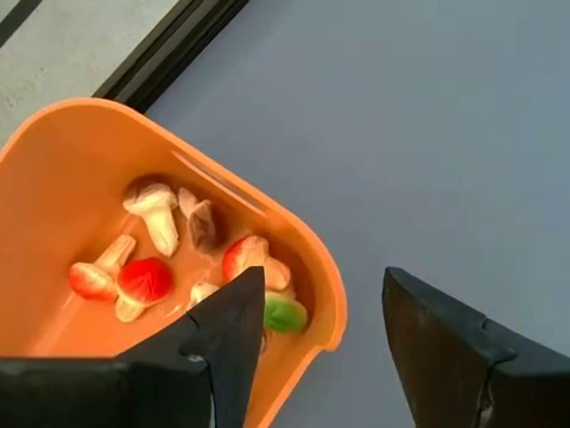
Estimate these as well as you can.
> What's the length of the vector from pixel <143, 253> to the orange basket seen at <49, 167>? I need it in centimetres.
about 6.9cm
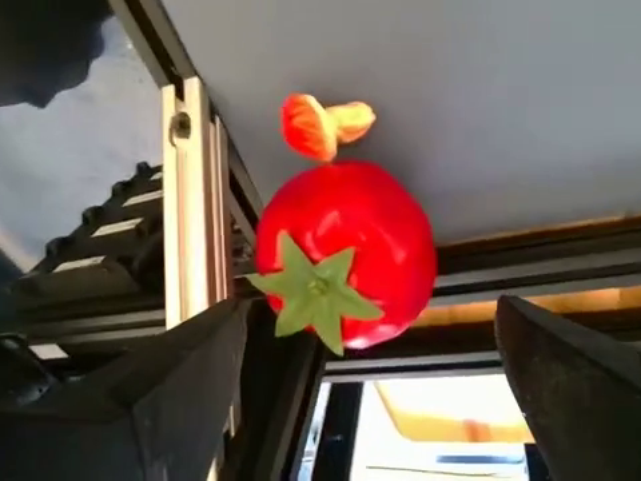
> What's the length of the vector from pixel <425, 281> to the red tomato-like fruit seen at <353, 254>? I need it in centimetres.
about 3.2cm
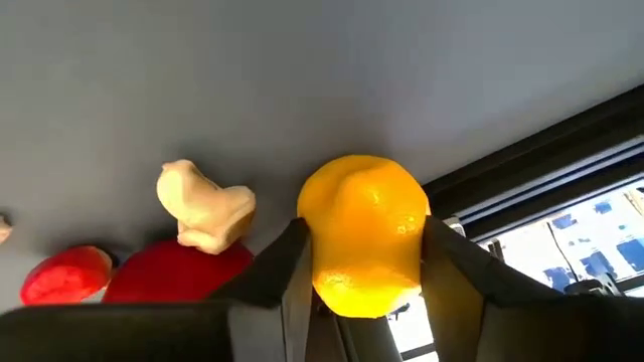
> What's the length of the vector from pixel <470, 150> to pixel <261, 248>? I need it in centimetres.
about 10.8cm
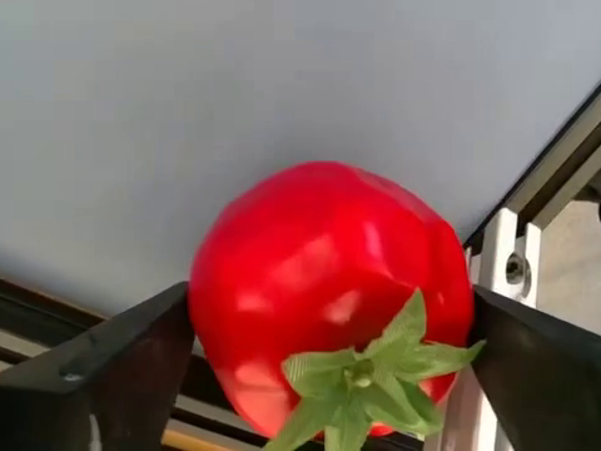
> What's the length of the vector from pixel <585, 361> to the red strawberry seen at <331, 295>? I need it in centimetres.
about 4.1cm
